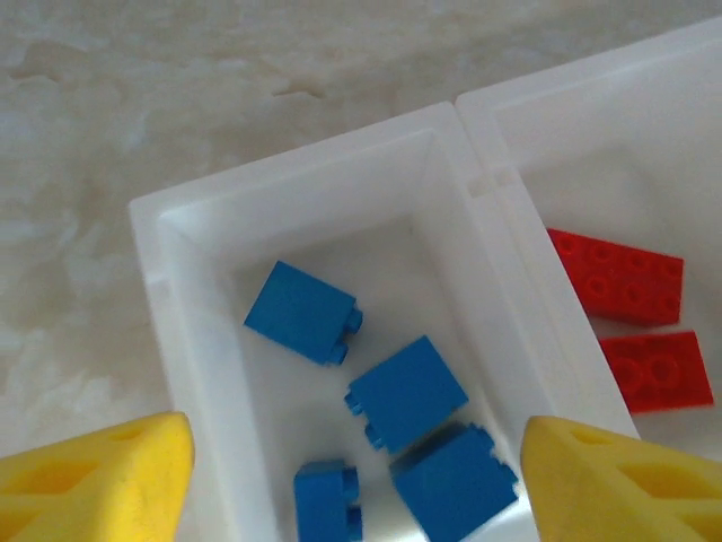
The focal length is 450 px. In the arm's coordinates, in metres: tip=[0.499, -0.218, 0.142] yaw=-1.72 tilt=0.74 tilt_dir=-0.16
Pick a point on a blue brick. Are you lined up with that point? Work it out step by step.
Blue brick: at (452, 484)
Going straight down, the gripper lands at: (352, 418)
Gap right in the image ≈ 0.039 m
Gap up in the image ≈ -0.023 m
Image right, in the arm's axes = (cos(yaw), sin(yaw)) = (cos(-1.72), sin(-1.72)) = (-0.149, -0.989)
Image up, in the arm's axes = (-sin(yaw), cos(yaw)) = (0.989, -0.149)
Move = gap right × image right + gap up × image up = 0.039 × (-0.149, -0.989) + (-0.023) × (0.989, -0.149) = (-0.029, -0.035) m
Target = tip + move = (0.499, -0.218) + (-0.029, -0.035) = (0.470, -0.253) m
Length of the move = √((-0.029)² + (-0.035)²) = 0.045 m
Lined up (within 0.02 m)? 0.045 ≥ 0.02, so no
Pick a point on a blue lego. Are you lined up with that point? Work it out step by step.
Blue lego: at (299, 311)
Going straight down, the gripper lands at: (352, 418)
Gap right in the image ≈ -0.024 m
Gap up in the image ≈ 0.044 m
Image right, in the arm's axes = (cos(yaw), sin(yaw)) = (cos(-1.72), sin(-1.72)) = (-0.149, -0.989)
Image up, in the arm's axes = (-sin(yaw), cos(yaw)) = (0.989, -0.149)
Move = gap right × image right + gap up × image up = -0.024 × (-0.149, -0.989) + 0.044 × (0.989, -0.149) = (0.047, 0.017) m
Target = tip + move = (0.499, -0.218) + (0.047, 0.017) = (0.546, -0.201) m
Length of the move = √(0.047² + 0.017²) = 0.050 m
Lined up (within 0.02 m)? 0.050 ≥ 0.02, so no
